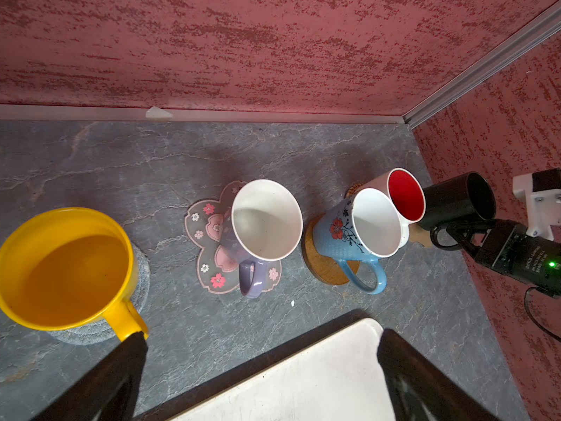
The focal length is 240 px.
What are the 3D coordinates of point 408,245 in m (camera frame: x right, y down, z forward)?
(0.252, 0.065, 0.494)

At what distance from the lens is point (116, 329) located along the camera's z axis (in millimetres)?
172

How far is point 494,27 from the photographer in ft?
1.426

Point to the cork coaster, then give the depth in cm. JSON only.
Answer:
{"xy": [420, 236], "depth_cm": 51.0}

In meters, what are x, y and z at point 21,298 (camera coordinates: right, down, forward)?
(-0.184, 0.058, 0.154)

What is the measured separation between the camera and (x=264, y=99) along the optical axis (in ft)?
1.344

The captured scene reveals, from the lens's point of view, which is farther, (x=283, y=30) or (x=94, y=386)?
(x=283, y=30)

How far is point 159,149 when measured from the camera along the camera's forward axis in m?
0.315

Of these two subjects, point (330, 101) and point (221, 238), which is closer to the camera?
point (221, 238)

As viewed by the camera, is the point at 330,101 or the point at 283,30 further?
the point at 330,101

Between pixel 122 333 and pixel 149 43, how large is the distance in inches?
10.88

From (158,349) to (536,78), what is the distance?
760mm

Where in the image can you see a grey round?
(143, 269)

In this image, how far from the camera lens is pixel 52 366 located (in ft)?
0.688

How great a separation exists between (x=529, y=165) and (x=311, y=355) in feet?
1.824

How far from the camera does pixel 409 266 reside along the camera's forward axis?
478mm

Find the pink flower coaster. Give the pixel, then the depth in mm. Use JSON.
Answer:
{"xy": [204, 240], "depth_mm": 309}

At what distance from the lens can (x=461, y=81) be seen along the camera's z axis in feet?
1.817

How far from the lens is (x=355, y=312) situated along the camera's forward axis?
391 mm

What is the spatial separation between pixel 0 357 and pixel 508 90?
2.827ft
